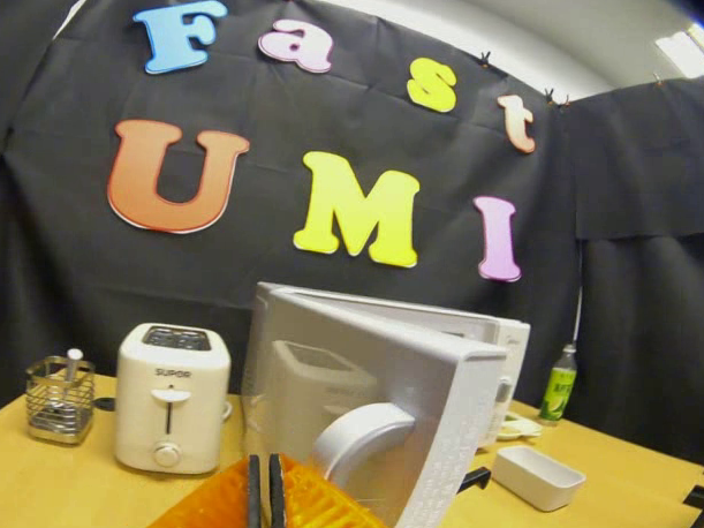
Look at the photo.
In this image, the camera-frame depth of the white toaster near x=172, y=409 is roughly 32.0 cm.
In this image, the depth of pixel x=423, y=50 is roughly 114.7 cm.
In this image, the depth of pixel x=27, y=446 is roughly 24.9 cm.
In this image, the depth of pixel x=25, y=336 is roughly 54.6 cm.
